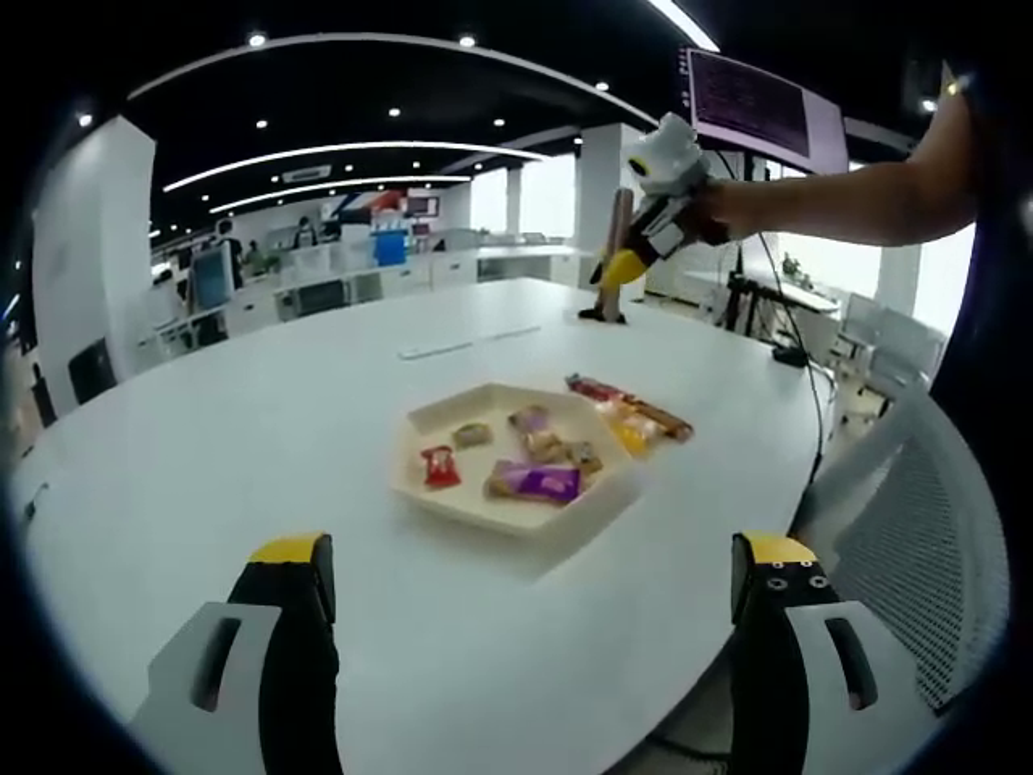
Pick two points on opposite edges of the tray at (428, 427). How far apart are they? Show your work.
Actual span ≈ 22.5 cm
Edges: (401, 444), (635, 476)
Span in pixels = √((635 − 401)² + (476 − 444)²) = 236 px
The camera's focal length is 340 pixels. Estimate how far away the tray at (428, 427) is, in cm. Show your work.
Distance from the camera = focal length × actual span ÷ span in pixels = 340 × 22.5 ÷ 236 = 32.4 cm
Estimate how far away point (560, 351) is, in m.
0.61
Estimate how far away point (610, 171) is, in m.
3.62
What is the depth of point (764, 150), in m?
0.60
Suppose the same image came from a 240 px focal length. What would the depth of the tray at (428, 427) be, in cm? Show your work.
Distance from the camera = focal length × actual span ÷ span in pixels = 240 × 22.5 ÷ 236 = 22.9 cm
